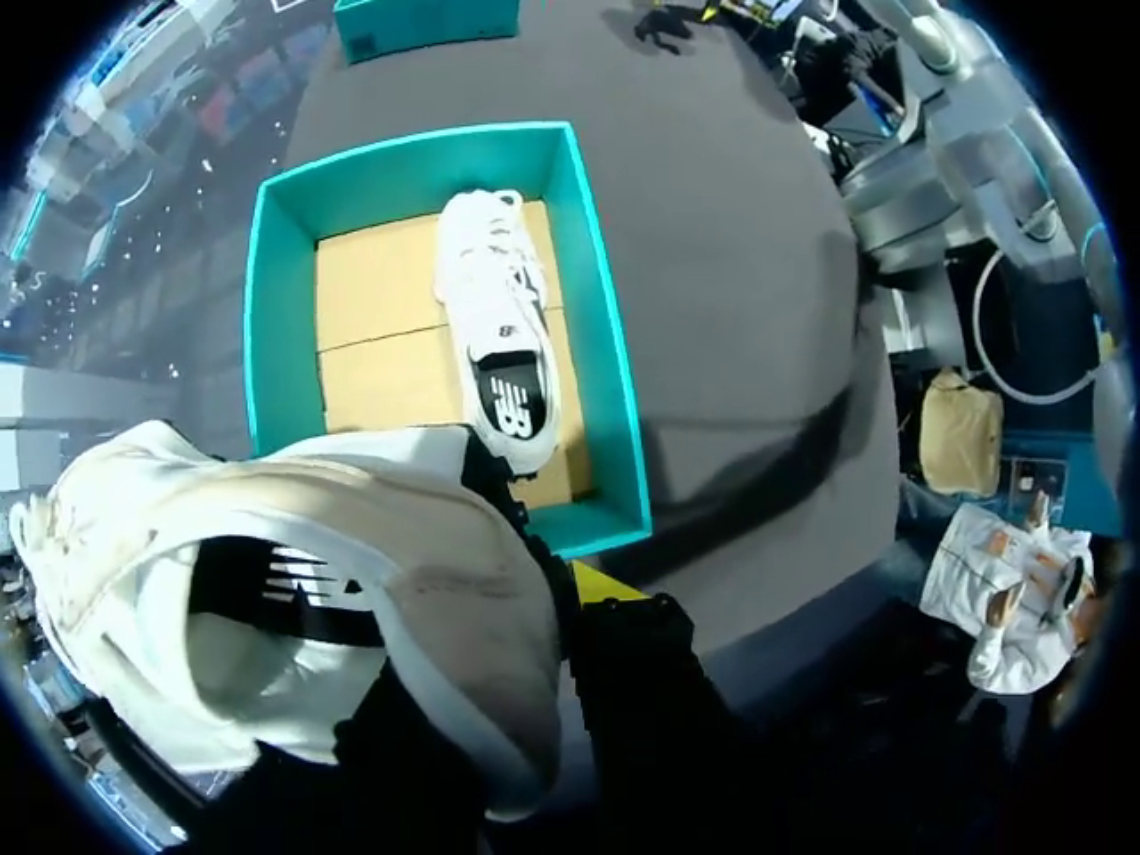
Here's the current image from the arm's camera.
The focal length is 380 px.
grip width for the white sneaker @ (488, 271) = 7.3 centimetres
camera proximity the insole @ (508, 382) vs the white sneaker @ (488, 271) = the white sneaker
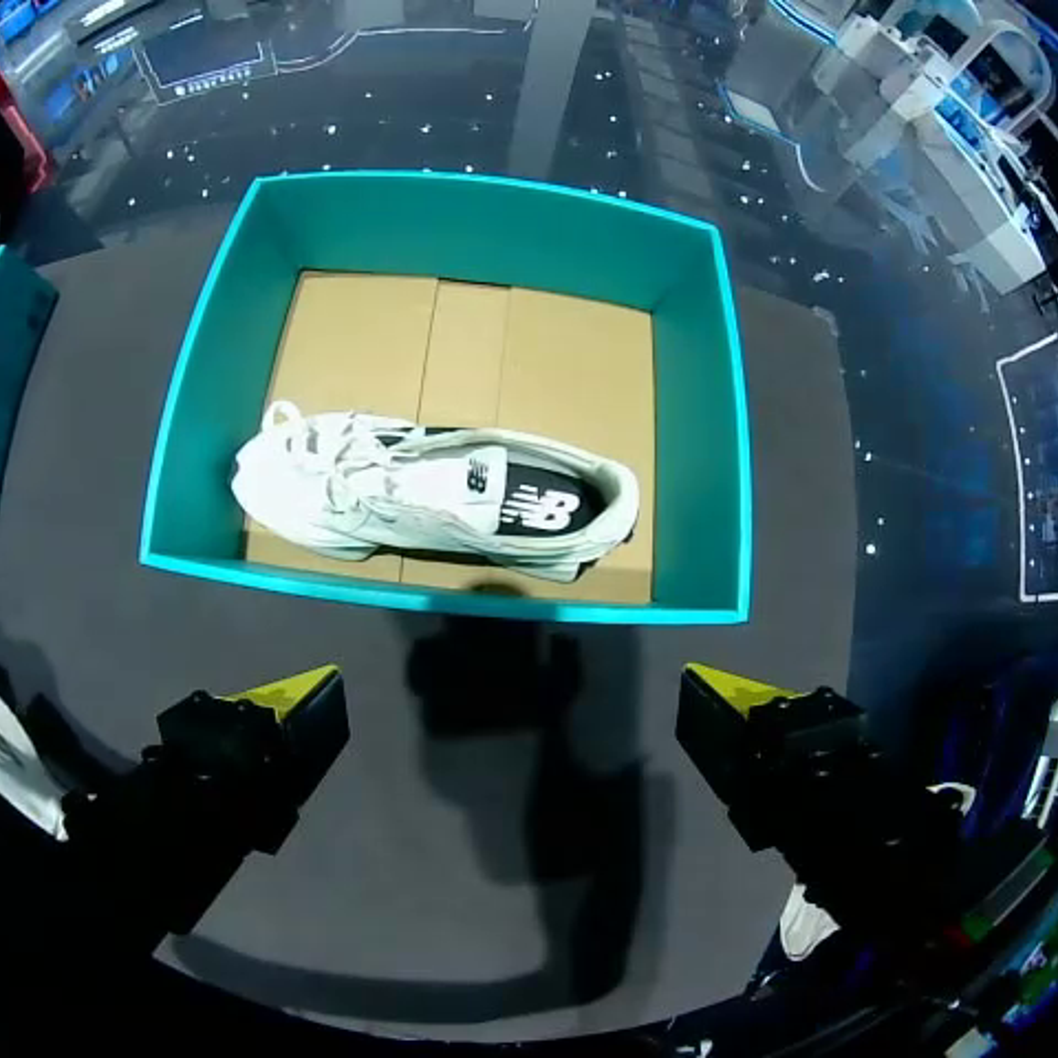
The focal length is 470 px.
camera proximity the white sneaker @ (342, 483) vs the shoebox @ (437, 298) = the white sneaker
